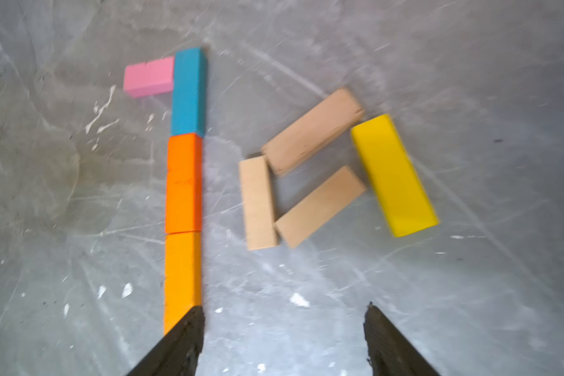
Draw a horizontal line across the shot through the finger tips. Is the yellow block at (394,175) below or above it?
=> above
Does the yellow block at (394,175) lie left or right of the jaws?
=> right
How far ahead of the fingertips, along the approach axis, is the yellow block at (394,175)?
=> 9.9 centimetres
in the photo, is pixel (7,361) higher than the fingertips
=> no
